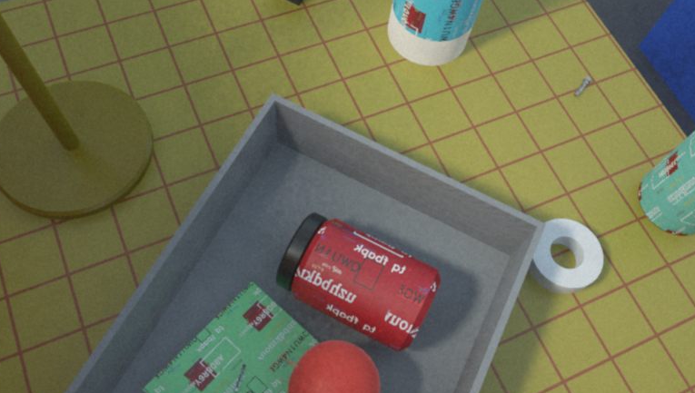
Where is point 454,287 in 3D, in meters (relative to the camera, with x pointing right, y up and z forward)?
(0.097, -0.082, 0.566)

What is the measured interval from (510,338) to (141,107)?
408 mm

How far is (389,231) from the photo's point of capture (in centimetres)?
58.5

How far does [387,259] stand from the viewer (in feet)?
1.627

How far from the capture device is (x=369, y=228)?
0.585 metres

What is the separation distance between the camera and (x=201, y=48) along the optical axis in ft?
2.166

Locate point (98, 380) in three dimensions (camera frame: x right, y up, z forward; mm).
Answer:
(-185, -137, 469)

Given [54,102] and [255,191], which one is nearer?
[54,102]

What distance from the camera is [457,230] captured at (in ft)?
1.936

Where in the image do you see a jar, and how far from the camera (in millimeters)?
[358, 280], 485 millimeters

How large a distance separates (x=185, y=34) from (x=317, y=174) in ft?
0.708

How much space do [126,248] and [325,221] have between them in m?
0.185

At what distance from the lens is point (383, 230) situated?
1.918ft

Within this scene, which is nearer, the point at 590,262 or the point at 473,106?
the point at 590,262

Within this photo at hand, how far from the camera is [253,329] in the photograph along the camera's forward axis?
52.7 cm

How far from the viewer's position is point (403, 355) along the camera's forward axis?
21.14 inches

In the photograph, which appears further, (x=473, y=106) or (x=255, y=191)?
(x=473, y=106)

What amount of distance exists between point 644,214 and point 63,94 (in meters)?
0.577
